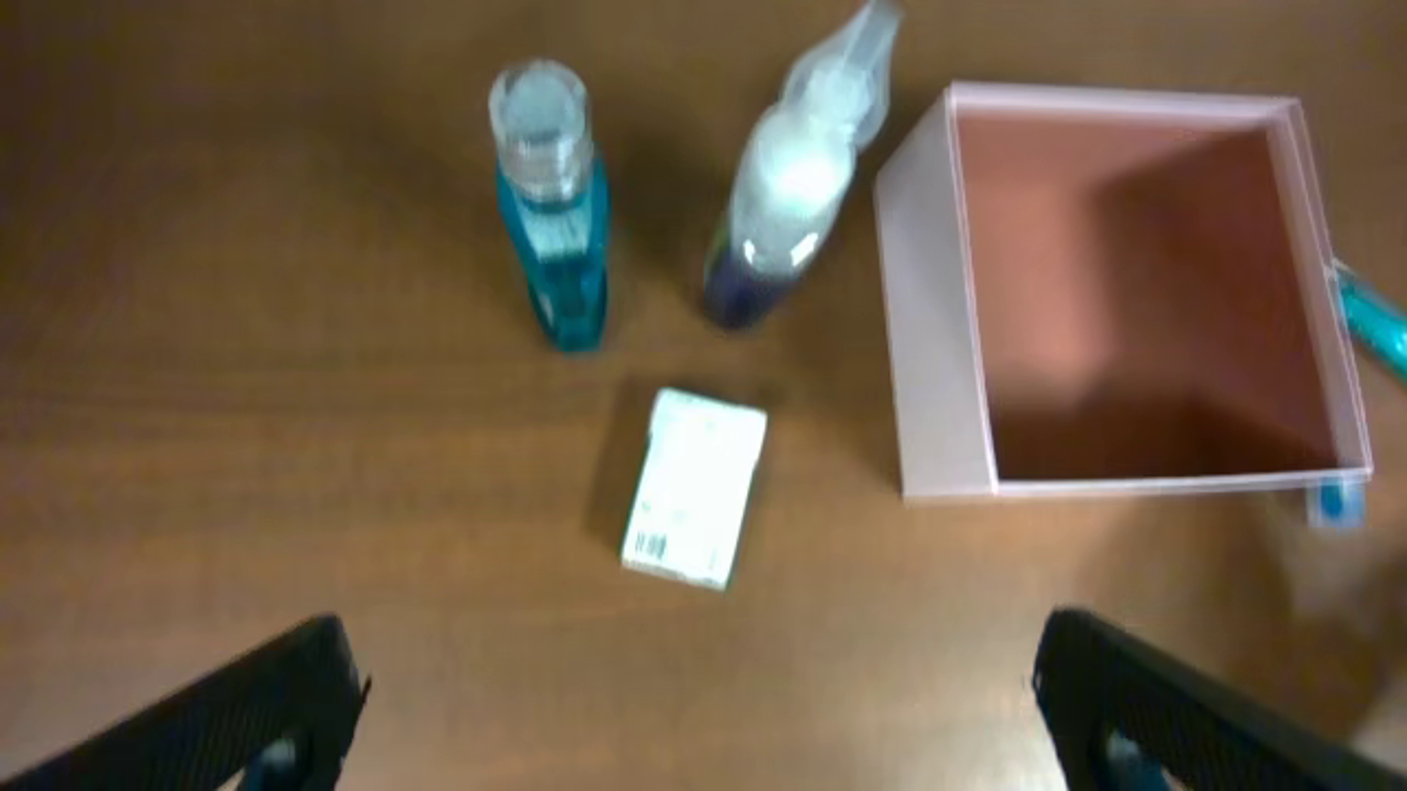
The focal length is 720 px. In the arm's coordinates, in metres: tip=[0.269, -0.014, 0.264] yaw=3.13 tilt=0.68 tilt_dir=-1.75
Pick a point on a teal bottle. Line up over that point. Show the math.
Teal bottle: at (555, 201)
Going straight down, the gripper lands at: (633, 576)
Offset right in the picture ≈ -0.034 m
Offset up in the picture ≈ 0.126 m
Picture right, in the arm's axes = (cos(yaw), sin(yaw)) = (cos(3.13), sin(3.13)) = (-1.000, 0.012)
Picture up, in the arm's axes = (-sin(yaw), cos(yaw)) = (-0.012, -1.000)
Move = offset right · picture right + offset up · picture up = -0.034 · (-1.000, 0.012) + 0.126 · (-0.012, -1.000) = (0.032, -0.126) m
New position = tip + move = (0.269, -0.014) + (0.032, -0.126) = (0.301, -0.140) m
Distance to move = √(0.032² + (-0.126)²) = 0.130 m
Lined up to begin with (within 0.02 m)? 0.130 ≥ 0.02, so no
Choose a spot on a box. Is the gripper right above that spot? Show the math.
Box: at (1122, 354)
Going straight down, the gripper lands at: (633, 576)
Offset right in the picture ≈ 0.289 m
Offset up in the picture ≈ 0.129 m
Picture right, in the arm's axes = (cos(yaw), sin(yaw)) = (cos(3.13), sin(3.13)) = (-1.000, 0.012)
Picture up, in the arm's axes = (-sin(yaw), cos(yaw)) = (-0.012, -1.000)
Move = offset right · picture right + offset up · picture up = 0.289 · (-1.000, 0.012) + 0.129 · (-0.012, -1.000) = (-0.291, -0.126) m
New position = tip + move = (0.269, -0.014) + (-0.291, -0.126) = (-0.022, -0.140) m
Distance to move = √((-0.291)² + (-0.126)²) = 0.317 m
Lined up (within 0.02 m)? 0.317 ≥ 0.02, so no
